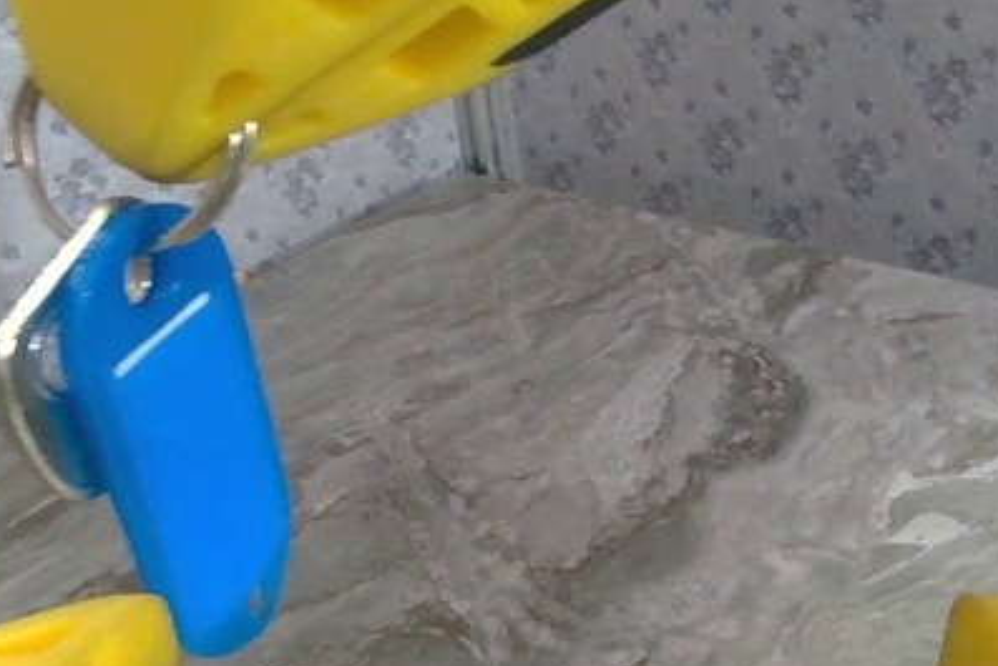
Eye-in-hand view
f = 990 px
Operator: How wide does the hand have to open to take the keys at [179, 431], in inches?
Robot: The keys at [179, 431] has a width of 0.8 in.
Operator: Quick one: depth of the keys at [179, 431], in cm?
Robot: In this image, the depth of the keys at [179, 431] is roughly 8.2 cm.
